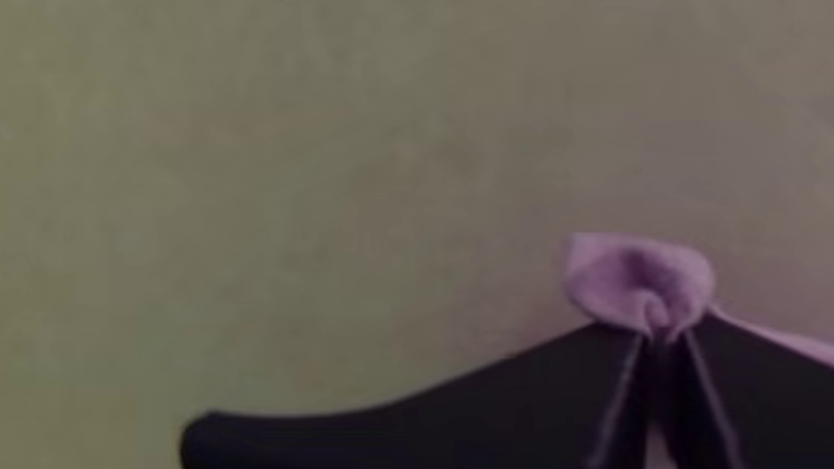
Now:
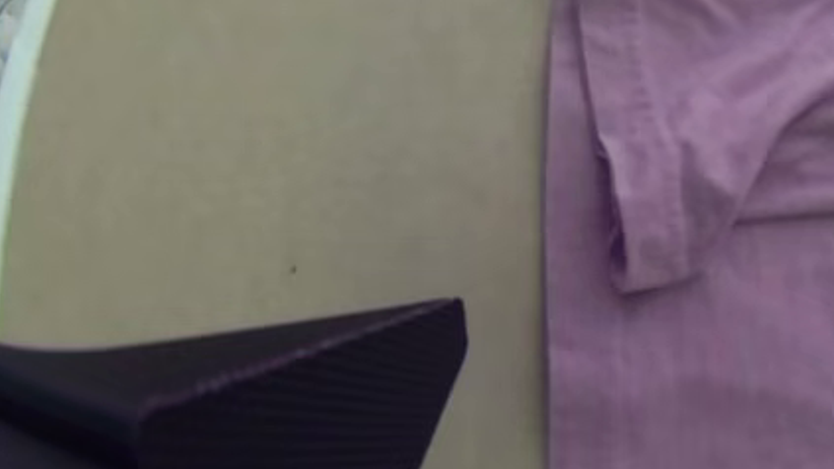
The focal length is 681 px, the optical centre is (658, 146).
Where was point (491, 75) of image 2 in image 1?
out of view
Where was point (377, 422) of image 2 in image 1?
on the gripper
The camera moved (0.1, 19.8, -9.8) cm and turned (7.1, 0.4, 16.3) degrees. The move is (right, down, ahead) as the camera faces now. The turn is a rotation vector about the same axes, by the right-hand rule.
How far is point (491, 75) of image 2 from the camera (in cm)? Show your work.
In image 1: out of view, so can't triangulate
Estimated depth ≈ 23.6 cm
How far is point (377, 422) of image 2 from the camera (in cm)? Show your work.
In image 1: it moves with the camera, so can't triangulate
Estimated depth ≈ 7.7 cm
